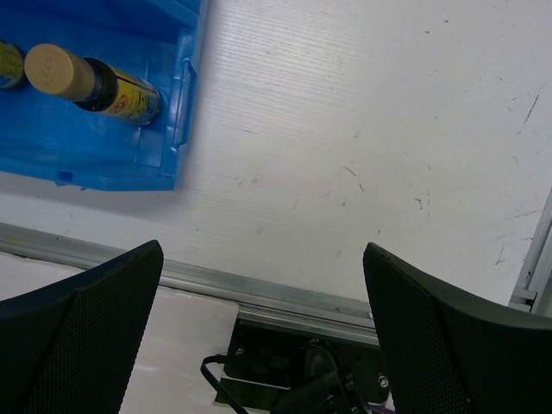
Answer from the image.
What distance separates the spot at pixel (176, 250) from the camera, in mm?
Looks like 369 mm.

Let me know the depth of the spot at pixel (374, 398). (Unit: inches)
Approximately 16.0 in.

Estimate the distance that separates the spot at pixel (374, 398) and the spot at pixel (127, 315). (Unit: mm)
Around 387 mm, point to point.

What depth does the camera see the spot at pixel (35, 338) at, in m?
Roughly 0.072 m.

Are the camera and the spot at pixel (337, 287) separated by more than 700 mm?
no

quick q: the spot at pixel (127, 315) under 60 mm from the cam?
no

